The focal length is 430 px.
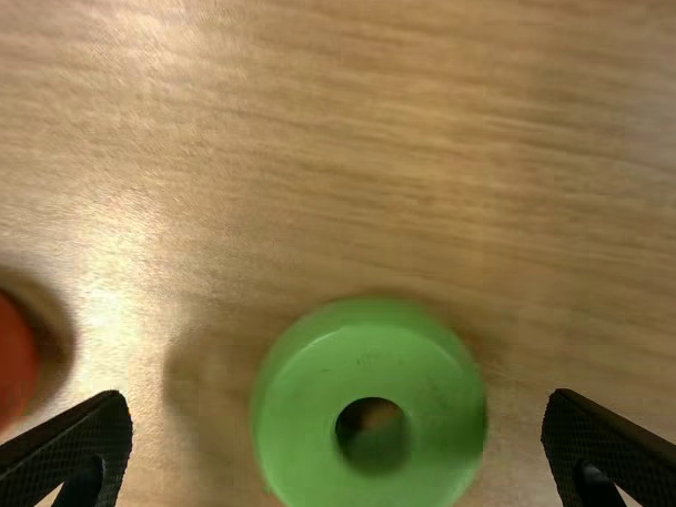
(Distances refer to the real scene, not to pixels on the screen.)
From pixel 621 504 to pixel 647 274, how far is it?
5.6 centimetres

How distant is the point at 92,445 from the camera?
8.0 cm

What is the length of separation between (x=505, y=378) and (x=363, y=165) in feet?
0.21

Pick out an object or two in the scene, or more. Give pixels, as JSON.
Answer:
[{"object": "light green ring", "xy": [303, 423]}]

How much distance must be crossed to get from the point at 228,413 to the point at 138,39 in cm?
9.2

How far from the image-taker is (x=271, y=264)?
0.10m

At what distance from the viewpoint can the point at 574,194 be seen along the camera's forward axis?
4.10 inches

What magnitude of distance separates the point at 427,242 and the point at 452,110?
0.03 metres

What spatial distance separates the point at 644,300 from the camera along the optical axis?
0.11 m

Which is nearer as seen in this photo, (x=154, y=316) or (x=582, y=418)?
(x=582, y=418)

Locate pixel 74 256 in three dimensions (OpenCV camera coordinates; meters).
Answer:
(-0.064, 0.001, 0.103)

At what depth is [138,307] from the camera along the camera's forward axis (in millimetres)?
105

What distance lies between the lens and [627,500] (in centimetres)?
11.2

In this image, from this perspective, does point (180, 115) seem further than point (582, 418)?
Yes

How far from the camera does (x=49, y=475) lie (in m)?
0.07

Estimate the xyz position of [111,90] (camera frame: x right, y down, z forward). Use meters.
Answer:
(-0.053, -0.038, 0.099)

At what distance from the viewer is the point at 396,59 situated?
0.329 ft
